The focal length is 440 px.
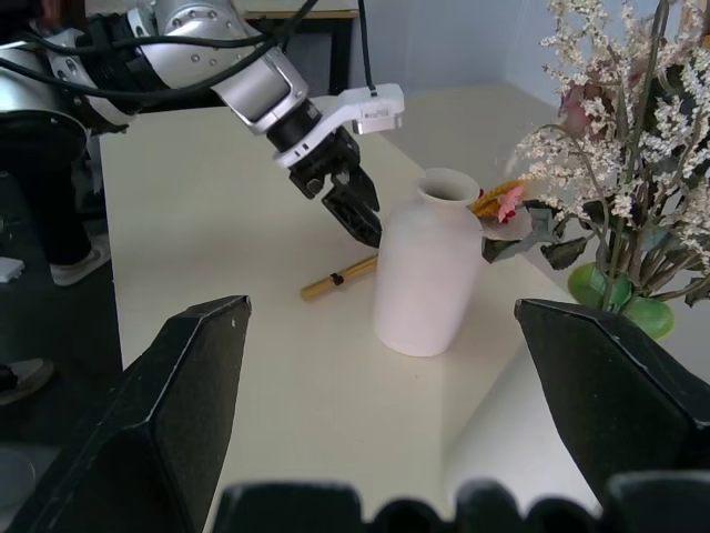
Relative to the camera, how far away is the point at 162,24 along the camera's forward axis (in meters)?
0.288

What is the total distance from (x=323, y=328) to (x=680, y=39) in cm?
30.5

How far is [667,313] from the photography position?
0.601 feet

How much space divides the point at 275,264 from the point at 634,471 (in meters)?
0.396

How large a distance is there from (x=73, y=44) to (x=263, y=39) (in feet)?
0.411

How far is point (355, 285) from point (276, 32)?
23.0 centimetres

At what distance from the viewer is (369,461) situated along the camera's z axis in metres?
0.297

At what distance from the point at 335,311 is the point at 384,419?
0.114 metres

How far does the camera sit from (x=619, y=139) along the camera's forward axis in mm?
165

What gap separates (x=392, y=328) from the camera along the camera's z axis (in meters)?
0.358

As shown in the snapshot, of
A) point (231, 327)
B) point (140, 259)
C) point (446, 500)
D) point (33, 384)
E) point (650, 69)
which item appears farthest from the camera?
point (33, 384)

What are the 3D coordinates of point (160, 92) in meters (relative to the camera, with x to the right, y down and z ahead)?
(-0.132, -0.121, 0.304)

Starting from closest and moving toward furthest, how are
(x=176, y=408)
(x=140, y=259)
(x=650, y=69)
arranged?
(x=176, y=408) < (x=650, y=69) < (x=140, y=259)

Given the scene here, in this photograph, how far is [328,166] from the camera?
0.374m

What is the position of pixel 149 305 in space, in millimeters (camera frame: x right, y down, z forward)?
(-177, 35, 385)

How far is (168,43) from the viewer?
11.27 inches

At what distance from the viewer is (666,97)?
0.151 m

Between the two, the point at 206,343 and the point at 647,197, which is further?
the point at 647,197

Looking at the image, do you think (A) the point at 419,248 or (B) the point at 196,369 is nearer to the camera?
(B) the point at 196,369

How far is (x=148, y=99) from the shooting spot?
30.5 centimetres

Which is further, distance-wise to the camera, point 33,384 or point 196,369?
point 33,384

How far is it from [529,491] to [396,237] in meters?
0.172

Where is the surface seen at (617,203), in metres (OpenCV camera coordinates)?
(0.104, -0.024, 0.168)
